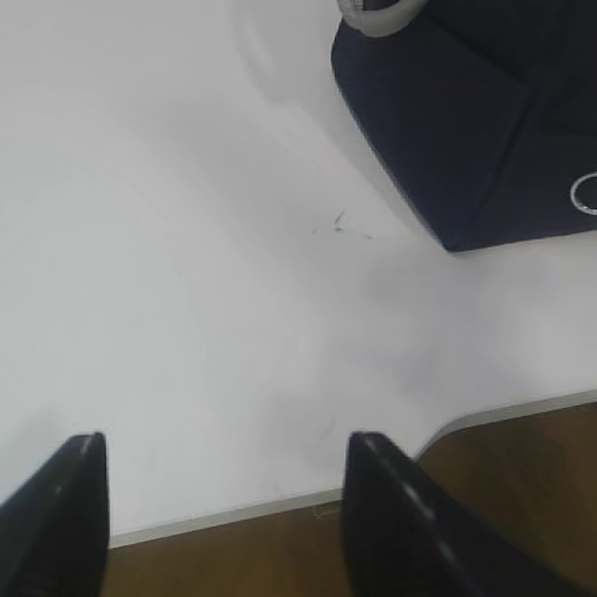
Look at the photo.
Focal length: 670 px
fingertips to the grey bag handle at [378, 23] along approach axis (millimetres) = 343
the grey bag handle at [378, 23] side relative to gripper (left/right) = right
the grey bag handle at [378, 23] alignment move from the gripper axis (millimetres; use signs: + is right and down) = [96, -85]
